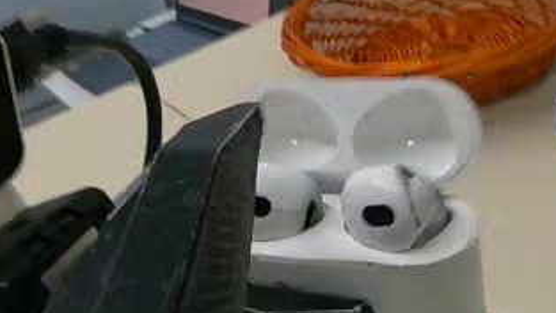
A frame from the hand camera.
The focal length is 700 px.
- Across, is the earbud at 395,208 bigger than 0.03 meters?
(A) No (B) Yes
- (A)
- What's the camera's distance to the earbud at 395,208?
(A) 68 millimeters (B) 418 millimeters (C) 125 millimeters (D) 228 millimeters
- (C)
